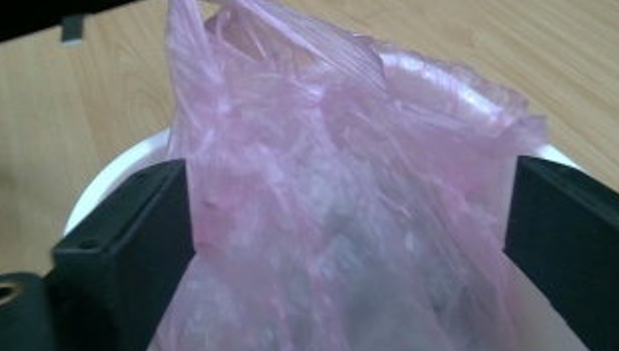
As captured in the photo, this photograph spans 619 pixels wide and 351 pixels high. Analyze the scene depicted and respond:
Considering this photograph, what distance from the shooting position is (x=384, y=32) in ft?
1.344

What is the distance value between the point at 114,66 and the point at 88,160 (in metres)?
0.113

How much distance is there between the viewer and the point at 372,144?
16.0cm

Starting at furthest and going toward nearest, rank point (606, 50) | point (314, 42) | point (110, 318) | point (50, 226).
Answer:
1. point (606, 50)
2. point (50, 226)
3. point (314, 42)
4. point (110, 318)

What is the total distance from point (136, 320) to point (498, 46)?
0.404m

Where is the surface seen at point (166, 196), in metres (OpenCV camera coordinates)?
(-0.027, 0.004, 0.084)

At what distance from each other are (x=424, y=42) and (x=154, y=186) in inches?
14.40

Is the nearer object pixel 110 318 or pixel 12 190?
pixel 110 318

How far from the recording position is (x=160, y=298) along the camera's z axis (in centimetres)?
8.0

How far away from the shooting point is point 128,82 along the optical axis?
0.386 m

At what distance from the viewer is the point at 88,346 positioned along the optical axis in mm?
67

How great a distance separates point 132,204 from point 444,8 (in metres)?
0.428

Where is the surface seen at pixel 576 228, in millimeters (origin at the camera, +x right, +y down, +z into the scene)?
(48, 10, 78)

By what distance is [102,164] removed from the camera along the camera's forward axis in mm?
330

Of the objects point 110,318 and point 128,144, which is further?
point 128,144

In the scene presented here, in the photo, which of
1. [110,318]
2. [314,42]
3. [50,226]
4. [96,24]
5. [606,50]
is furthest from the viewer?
[96,24]

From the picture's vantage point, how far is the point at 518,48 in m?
0.389

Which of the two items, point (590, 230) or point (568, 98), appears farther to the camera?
point (568, 98)

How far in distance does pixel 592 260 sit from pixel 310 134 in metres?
0.101

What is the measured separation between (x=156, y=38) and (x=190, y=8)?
330mm

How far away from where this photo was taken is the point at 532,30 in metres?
0.404

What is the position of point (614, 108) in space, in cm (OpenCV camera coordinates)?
(24.3, -5.3, 33.9)

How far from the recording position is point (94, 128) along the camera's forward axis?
0.354 meters
